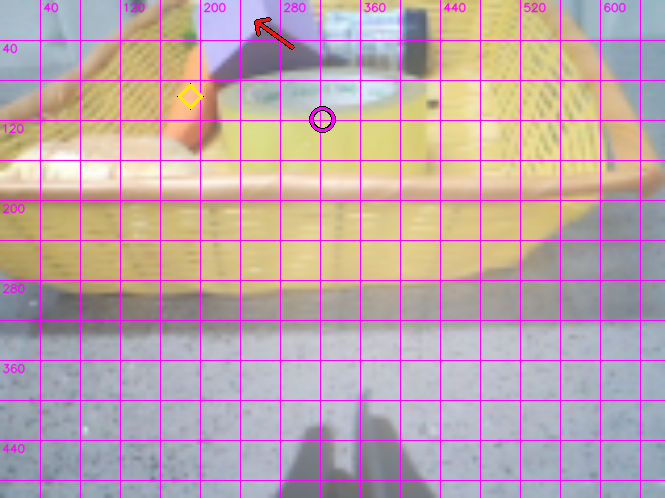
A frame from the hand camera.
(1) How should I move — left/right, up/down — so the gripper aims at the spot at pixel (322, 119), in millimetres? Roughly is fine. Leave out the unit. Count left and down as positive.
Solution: (11, -22)
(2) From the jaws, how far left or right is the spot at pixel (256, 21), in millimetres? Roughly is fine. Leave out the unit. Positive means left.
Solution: 57
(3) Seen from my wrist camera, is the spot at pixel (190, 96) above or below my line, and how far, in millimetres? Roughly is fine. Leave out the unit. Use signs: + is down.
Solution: -17
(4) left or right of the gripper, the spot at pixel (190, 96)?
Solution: left
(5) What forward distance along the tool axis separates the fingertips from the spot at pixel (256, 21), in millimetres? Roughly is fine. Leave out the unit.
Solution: 393
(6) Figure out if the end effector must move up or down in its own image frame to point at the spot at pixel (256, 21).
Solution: up
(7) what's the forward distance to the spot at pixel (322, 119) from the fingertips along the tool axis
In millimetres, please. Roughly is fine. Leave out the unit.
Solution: 244
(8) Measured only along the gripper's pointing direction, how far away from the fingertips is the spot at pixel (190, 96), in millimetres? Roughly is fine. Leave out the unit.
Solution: 386
